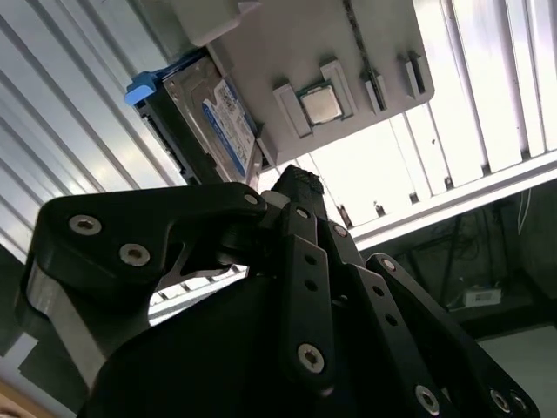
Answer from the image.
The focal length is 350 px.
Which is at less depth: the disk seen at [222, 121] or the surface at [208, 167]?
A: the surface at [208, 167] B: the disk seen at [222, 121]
A: the surface at [208, 167]
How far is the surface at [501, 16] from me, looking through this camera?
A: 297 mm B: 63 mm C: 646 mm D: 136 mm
A: 297 mm
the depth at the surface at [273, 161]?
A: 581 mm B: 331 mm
B: 331 mm
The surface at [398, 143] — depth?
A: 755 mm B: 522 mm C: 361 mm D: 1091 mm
C: 361 mm
